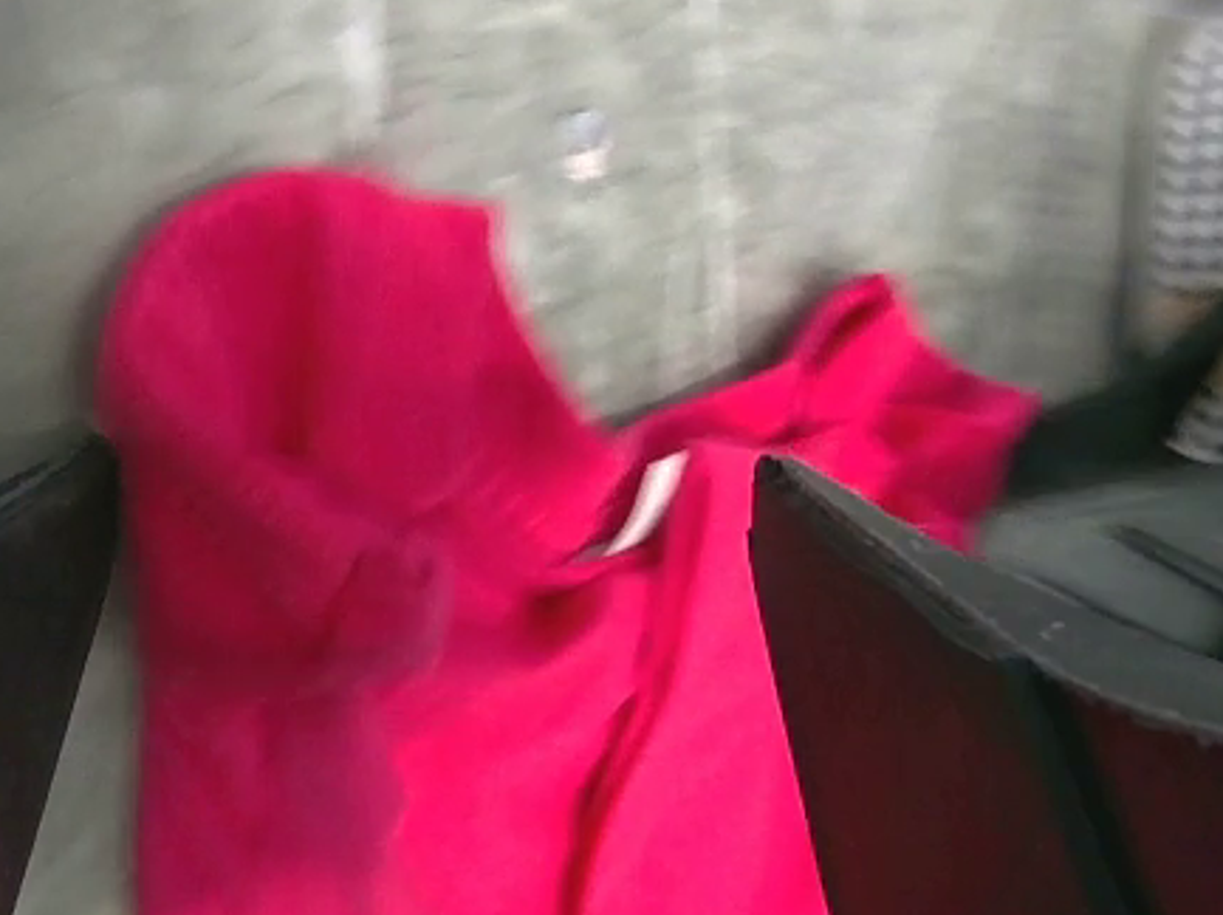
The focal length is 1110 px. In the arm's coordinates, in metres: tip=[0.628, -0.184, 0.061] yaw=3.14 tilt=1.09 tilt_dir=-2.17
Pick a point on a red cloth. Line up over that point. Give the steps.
Red cloth: at (467, 766)
Where the gripper would land: (331, 456)
Error right in the image: about 0.037 m
Error up in the image: about -0.061 m
Image right, in the arm's axes = (cos(yaw), sin(yaw)) = (cos(3.14), sin(3.14)) = (-1.000, 0.002)
Image up, in the arm's axes = (-sin(yaw), cos(yaw)) = (-0.002, -1.000)
Move = error right * image right + error up * image up = 0.037 * (-1.000, 0.002) + (-0.061) * (-0.002, -1.000) = (-0.037, 0.061) m
Goal = tip + move = (0.628, -0.184) + (-0.037, 0.061) = (0.591, -0.123) m
Distance to move = sqrt((-0.037)^2 + 0.061^2) = 0.071 m
Lined up before moving (within 0.02 m)? 0.071 >= 0.02, so no
